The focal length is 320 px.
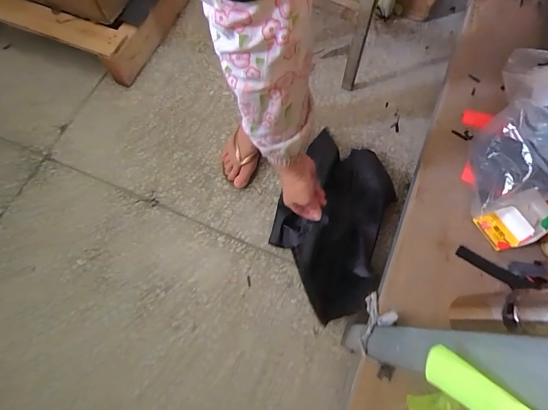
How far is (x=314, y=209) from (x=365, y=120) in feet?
1.287

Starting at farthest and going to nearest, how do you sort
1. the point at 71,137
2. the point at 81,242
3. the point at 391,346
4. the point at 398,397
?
the point at 71,137, the point at 81,242, the point at 398,397, the point at 391,346

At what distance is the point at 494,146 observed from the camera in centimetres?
50.2

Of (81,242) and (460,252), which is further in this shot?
(81,242)

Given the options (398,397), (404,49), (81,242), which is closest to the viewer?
(398,397)

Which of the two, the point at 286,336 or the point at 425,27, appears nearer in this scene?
the point at 286,336

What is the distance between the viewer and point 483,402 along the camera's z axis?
0.715ft

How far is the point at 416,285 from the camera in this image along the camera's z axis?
524 mm

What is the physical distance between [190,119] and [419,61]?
667mm

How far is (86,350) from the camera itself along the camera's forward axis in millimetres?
629

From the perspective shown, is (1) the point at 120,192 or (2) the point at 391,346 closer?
(2) the point at 391,346

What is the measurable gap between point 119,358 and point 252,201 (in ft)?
1.390

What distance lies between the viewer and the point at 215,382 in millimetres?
626

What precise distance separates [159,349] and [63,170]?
487 millimetres

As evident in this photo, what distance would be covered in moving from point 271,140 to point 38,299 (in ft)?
1.925

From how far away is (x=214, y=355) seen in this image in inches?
25.45

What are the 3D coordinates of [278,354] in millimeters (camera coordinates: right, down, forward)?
(8, 304, 650)

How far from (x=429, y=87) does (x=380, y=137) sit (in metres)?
0.218

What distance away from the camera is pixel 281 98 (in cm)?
36.3

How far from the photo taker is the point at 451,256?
0.554 m

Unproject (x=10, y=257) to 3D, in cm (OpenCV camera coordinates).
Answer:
(-53.5, 10.6, 65.0)

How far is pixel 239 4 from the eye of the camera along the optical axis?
270 mm

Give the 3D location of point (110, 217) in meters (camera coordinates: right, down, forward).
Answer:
(-0.372, 0.030, 0.728)
